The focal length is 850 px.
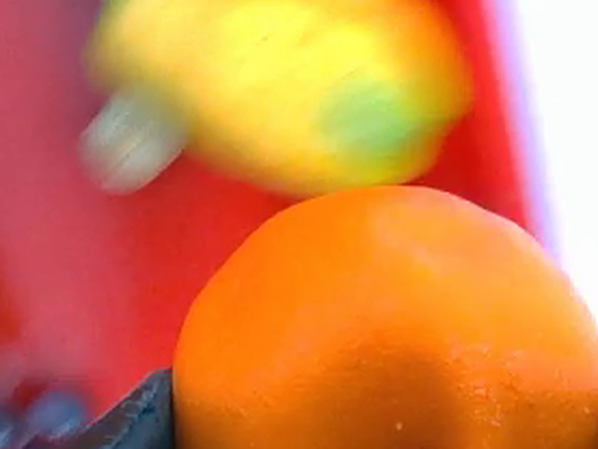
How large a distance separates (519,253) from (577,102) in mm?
234

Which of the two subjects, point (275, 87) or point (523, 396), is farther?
point (275, 87)

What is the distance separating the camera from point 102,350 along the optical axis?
319 millimetres

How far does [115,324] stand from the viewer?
0.320 metres

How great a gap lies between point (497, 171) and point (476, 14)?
0.171ft

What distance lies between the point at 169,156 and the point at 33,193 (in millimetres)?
50

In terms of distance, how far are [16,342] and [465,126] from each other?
0.581ft

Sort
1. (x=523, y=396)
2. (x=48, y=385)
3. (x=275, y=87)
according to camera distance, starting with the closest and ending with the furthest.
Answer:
1. (x=523, y=396)
2. (x=275, y=87)
3. (x=48, y=385)

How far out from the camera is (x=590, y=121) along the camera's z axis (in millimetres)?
338

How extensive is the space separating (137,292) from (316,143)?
0.305 feet

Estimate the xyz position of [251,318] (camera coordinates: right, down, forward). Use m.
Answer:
(-0.007, 0.014, 0.125)

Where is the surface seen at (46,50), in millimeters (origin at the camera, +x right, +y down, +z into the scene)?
(-90, -62, 323)

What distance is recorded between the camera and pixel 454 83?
0.283 m

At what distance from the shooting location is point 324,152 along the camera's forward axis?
28.1 cm

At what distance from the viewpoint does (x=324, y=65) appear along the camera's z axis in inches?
10.92

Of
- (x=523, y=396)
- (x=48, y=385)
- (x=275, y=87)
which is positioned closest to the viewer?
(x=523, y=396)

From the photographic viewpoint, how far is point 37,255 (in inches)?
12.52

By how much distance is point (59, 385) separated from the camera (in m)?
0.316

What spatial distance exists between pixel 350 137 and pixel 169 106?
0.061 m

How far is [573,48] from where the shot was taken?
34.0 cm

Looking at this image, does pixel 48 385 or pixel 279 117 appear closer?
pixel 279 117

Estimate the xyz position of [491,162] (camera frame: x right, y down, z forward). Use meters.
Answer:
(0.063, -0.020, 0.274)

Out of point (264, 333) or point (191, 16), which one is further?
point (191, 16)
